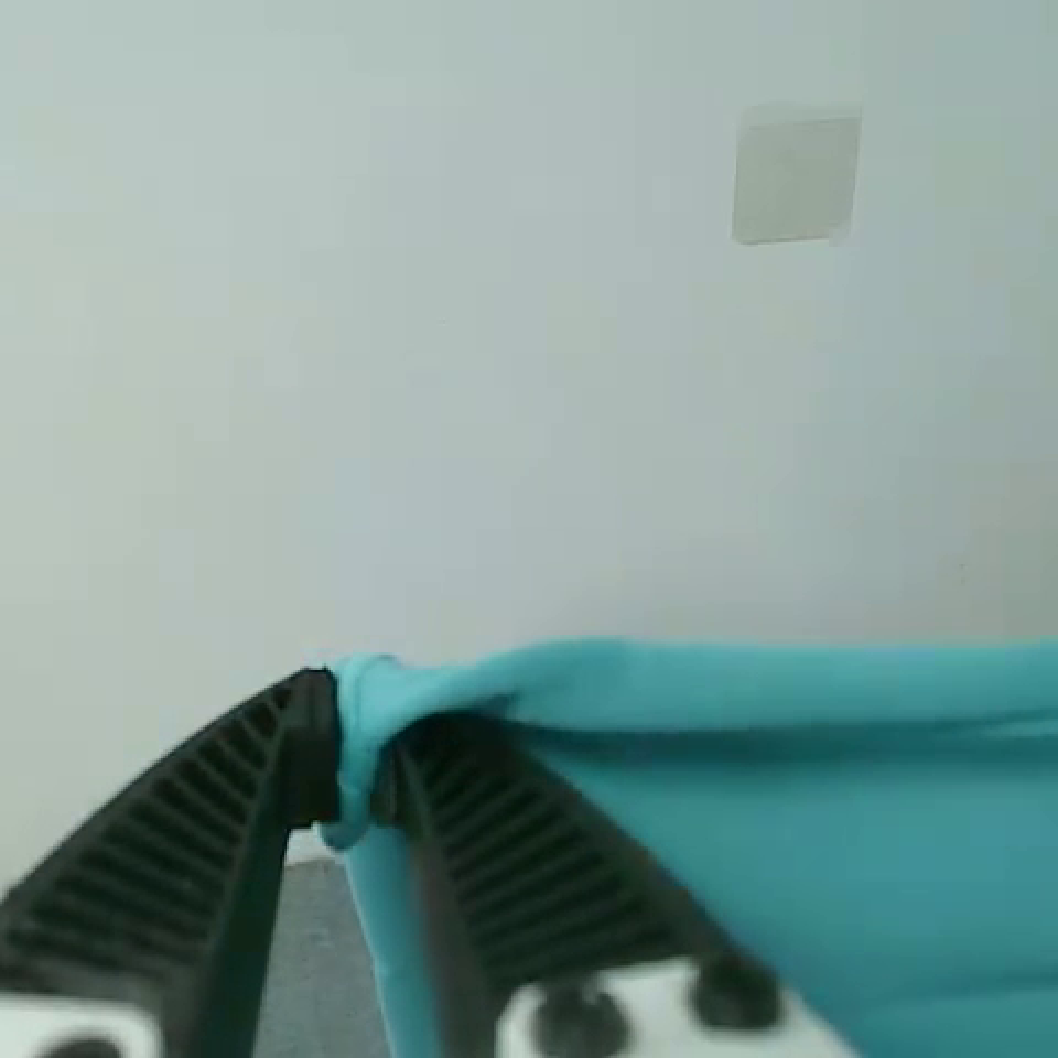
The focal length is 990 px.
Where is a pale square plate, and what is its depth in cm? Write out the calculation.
Position in the image: (796, 170)
Opposite edges: (735, 175), (856, 175)
Span in the image = 856 - 735 = 121 px
Real span ≈ 5.9 cm
Distance = focal length · real span / span in the image = 990 · 5.9 / 121 = 48.3 cm
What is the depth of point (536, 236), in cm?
48.7
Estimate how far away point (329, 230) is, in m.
0.477
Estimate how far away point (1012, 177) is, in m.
0.482
